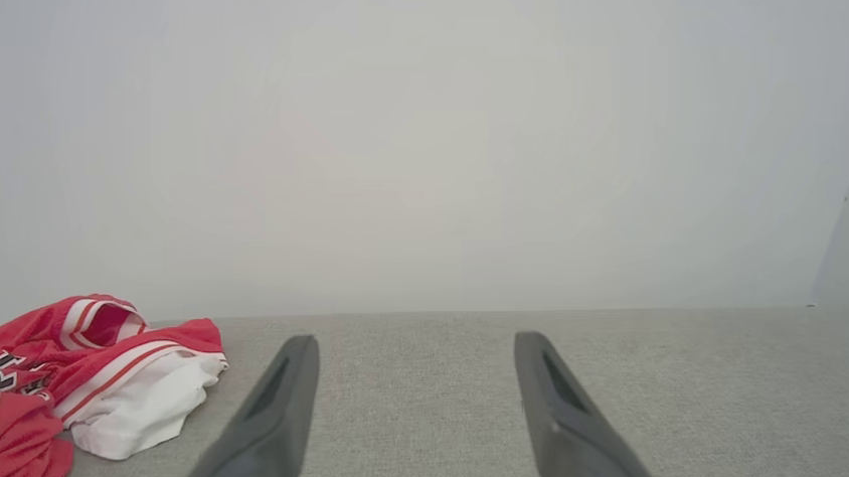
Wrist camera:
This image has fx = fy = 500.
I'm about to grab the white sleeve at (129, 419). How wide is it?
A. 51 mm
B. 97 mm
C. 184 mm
A. 51 mm
